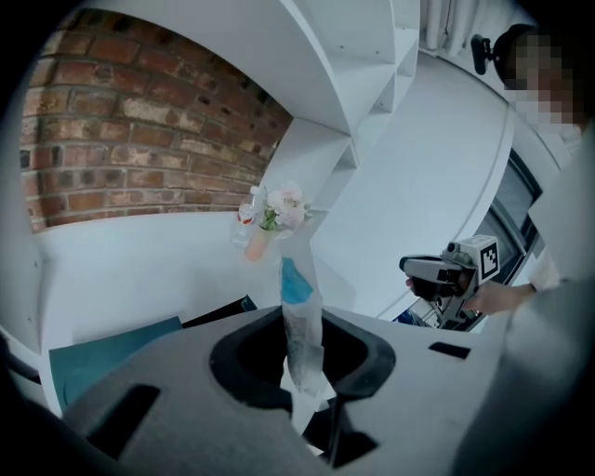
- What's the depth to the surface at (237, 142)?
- 0.409 meters
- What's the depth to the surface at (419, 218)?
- 0.719 meters
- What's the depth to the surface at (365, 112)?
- 0.306 meters
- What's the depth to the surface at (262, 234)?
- 0.438 meters
